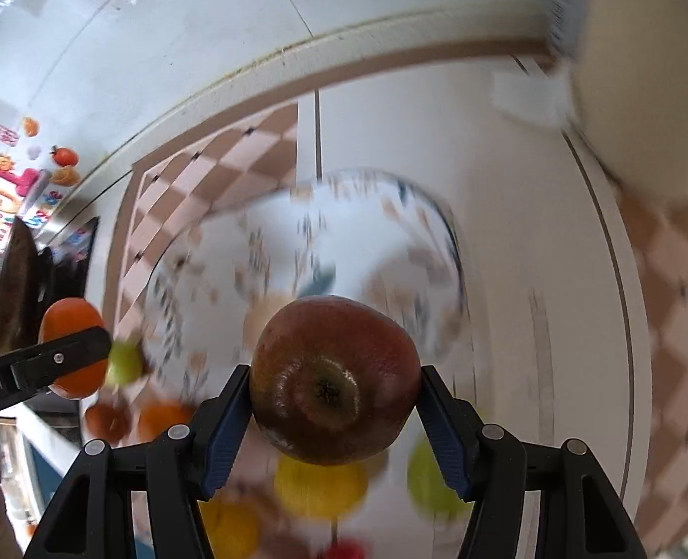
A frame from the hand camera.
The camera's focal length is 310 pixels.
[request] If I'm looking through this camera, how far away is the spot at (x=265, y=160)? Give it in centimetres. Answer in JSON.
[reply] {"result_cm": 28.9}
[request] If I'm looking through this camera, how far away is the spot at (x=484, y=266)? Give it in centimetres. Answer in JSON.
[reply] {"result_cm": 19.6}
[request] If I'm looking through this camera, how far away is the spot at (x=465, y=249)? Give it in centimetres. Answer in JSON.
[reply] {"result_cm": 20.4}
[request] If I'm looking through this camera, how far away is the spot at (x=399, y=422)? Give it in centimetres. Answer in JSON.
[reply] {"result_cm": 8.2}
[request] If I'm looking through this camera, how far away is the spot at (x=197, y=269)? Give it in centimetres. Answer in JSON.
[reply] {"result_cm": 26.7}
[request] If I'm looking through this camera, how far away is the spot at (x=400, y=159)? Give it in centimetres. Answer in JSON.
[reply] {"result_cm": 23.9}
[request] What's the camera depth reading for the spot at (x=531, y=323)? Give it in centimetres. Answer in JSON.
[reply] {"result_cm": 17.6}
